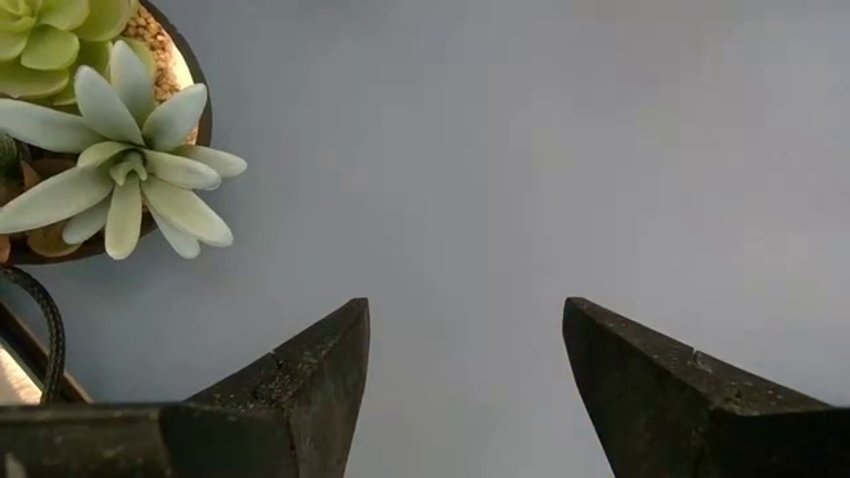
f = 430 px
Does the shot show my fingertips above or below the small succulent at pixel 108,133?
Below
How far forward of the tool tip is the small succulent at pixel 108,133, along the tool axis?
2.5 centimeters
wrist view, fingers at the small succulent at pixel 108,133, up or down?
Up
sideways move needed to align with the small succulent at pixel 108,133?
10.0 centimeters left
